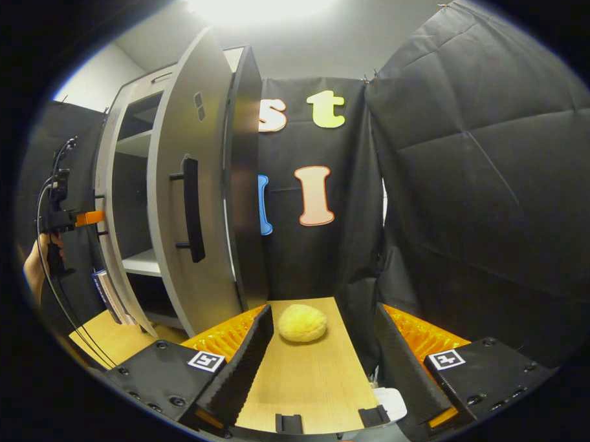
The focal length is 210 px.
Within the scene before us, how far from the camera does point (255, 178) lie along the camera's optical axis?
73.4 cm

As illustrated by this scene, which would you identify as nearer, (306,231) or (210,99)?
(210,99)

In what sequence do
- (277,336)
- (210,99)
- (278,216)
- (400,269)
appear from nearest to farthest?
(210,99)
(277,336)
(400,269)
(278,216)

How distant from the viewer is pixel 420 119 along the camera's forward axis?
0.524 m

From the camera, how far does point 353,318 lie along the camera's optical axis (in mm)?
1005

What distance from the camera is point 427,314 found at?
599 mm

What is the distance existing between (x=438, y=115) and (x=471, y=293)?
0.599 m

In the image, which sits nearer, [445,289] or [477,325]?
[477,325]

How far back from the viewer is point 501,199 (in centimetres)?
27.8

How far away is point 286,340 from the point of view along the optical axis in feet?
2.025

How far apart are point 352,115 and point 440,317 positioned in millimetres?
1164

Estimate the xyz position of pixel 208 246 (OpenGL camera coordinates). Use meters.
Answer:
(-0.159, -0.052, -0.355)

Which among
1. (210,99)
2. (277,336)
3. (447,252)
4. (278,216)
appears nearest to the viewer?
(210,99)

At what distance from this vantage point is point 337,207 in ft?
3.377

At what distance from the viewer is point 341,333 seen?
0.624 meters

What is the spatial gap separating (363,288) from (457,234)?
684mm

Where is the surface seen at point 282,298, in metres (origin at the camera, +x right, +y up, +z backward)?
(-0.079, -0.479, -1.061)

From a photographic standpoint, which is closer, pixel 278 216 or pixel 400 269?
pixel 400 269

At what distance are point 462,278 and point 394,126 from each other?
0.691m

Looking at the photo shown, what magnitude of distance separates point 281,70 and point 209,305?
4.673 ft

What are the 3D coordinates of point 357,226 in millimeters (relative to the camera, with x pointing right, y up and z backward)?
(313, -32, -1010)

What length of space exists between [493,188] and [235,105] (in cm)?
64.8

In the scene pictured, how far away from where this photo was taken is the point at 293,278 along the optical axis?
3.464 feet
